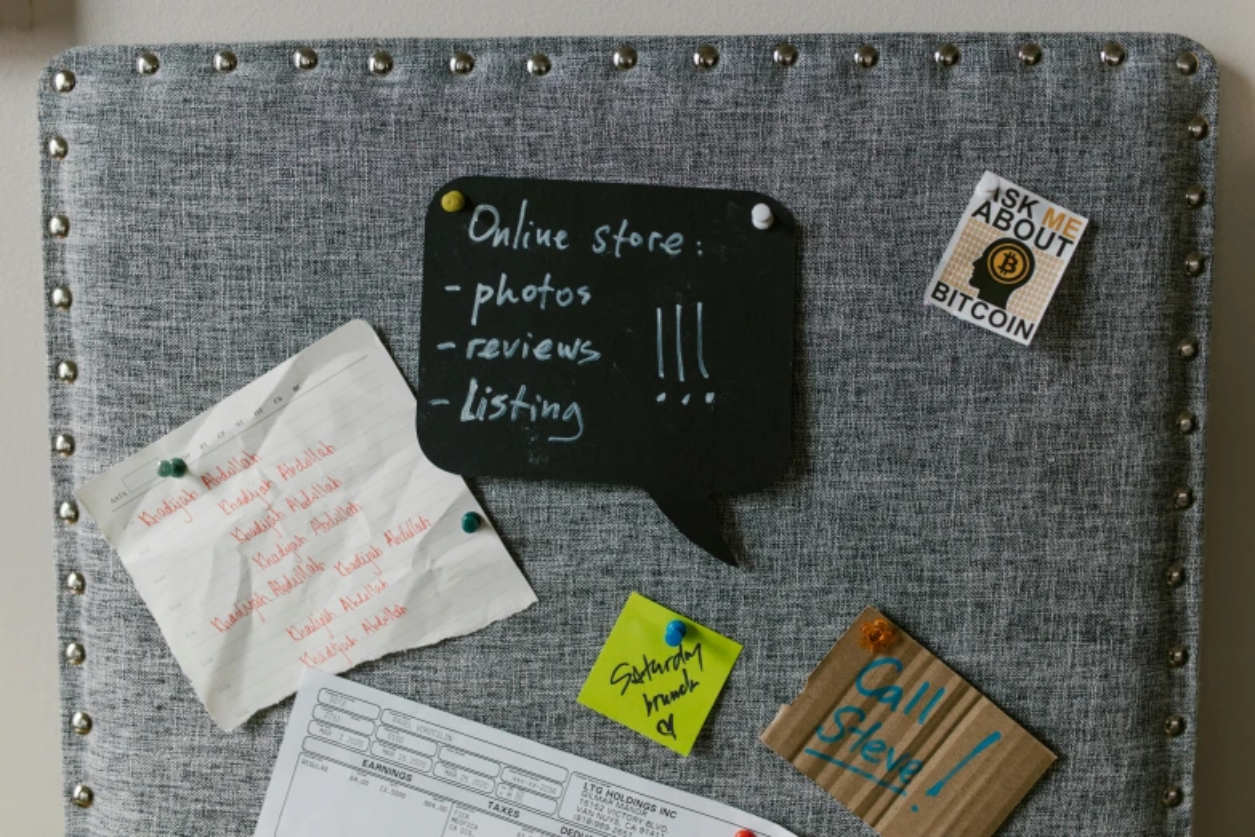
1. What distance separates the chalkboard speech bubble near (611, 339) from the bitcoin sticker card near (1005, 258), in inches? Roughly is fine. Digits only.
7
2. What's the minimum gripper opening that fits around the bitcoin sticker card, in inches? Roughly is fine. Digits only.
2
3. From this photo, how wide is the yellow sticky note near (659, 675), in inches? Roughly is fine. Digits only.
2
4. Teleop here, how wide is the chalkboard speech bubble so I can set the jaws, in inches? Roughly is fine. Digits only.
7
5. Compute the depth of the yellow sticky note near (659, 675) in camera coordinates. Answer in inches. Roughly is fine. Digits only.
22
